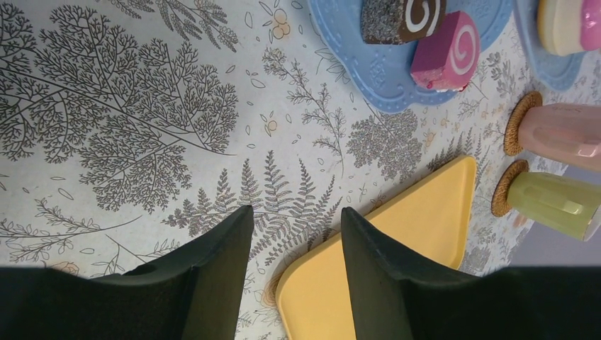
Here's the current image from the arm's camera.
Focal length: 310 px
Query: Say the depth of the yellow tray seen at (417, 227).
Result: 0.387 meters
Query: Say the depth of the three-tier stand seen at (368, 78).
Result: 0.240 meters
Query: Say the depth of the pink mug seen at (560, 134).
Result: 0.384 meters
Query: Say the depth of the surface at (474, 45).
Result: 0.258 meters
Query: Say the depth of the surface at (352, 98).
Result: 0.256 meters
Query: Say the depth of the surface at (235, 108).
Result: 0.202 meters
Query: I'd like the distance from the camera to the surface at (366, 112).
Result: 0.270 meters
Query: In the actual world, the three-tier stand seen at (368, 78) is how far from the pink mug seen at (560, 134)?
Result: 0.312 meters
